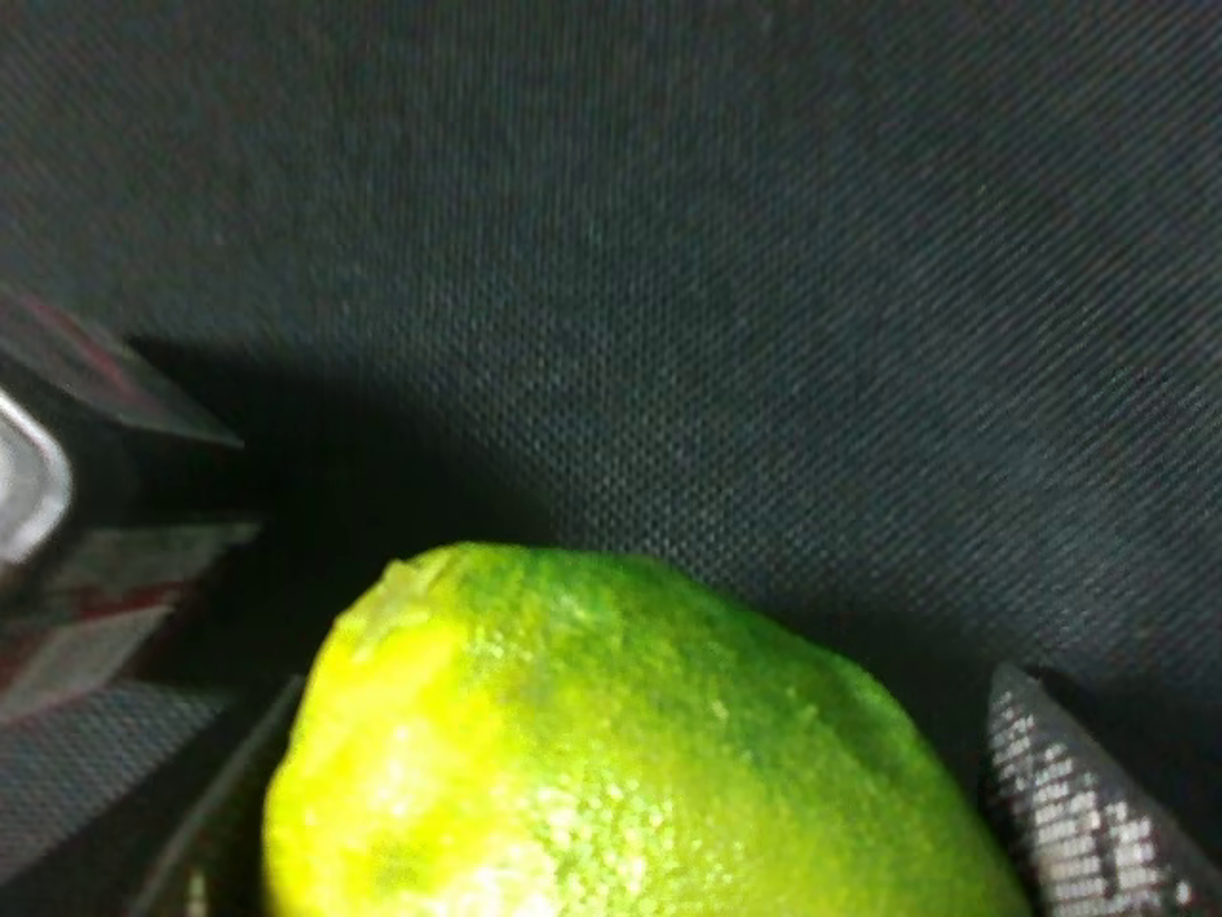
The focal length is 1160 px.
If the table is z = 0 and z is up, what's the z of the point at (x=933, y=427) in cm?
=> 0.0 cm
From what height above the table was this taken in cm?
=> 18.0 cm
